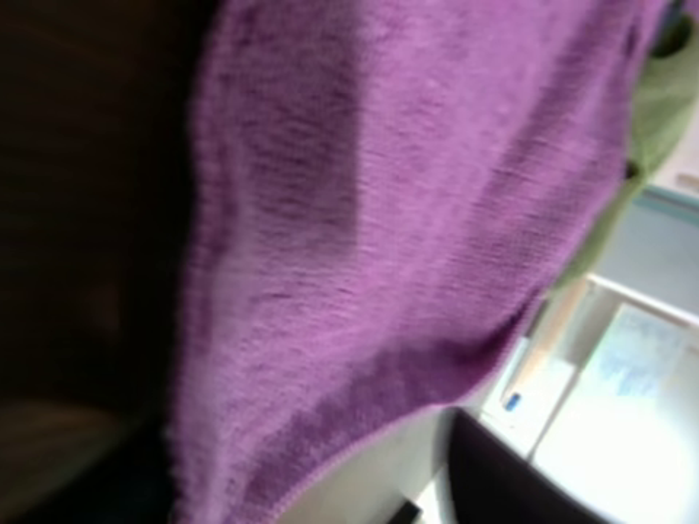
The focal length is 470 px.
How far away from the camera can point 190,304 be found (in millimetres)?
78

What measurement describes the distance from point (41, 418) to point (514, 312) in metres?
0.193

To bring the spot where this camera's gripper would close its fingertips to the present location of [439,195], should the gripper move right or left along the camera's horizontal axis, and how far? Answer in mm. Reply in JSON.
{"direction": "right", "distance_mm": 37}

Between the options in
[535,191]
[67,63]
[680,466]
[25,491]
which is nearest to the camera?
[67,63]

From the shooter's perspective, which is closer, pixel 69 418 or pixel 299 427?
pixel 69 418

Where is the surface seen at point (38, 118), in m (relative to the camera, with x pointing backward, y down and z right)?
(-0.051, -0.016, -0.036)

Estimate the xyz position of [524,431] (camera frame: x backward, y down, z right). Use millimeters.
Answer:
(-3172, 1106, 1134)

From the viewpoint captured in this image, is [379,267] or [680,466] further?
[680,466]

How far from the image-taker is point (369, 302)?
0.474ft

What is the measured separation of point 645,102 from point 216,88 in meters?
0.412

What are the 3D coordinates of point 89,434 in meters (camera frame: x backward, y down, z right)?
(-0.079, 0.030, -0.046)

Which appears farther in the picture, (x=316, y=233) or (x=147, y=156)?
(x=316, y=233)

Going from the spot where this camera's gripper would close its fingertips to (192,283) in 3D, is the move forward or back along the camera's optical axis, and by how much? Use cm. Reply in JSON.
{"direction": "back", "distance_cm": 1.7}

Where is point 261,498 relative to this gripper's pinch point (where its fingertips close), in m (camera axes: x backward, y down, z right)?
(-0.024, 0.026, -0.013)

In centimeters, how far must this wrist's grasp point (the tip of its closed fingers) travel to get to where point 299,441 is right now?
4.2

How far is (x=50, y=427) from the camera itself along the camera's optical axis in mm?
72

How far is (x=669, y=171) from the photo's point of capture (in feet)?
5.756

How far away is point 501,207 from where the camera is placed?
0.192 meters

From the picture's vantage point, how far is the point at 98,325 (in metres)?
0.071

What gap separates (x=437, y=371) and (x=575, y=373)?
3.359 meters

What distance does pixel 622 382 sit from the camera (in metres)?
3.095

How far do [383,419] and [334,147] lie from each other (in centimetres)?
10.1

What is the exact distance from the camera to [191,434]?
0.086 m

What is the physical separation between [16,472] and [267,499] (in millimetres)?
65

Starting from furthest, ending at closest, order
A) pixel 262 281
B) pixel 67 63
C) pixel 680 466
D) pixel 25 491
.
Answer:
pixel 680 466 → pixel 262 281 → pixel 25 491 → pixel 67 63

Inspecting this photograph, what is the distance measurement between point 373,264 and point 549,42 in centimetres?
10.3

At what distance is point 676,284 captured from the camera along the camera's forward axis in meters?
2.824
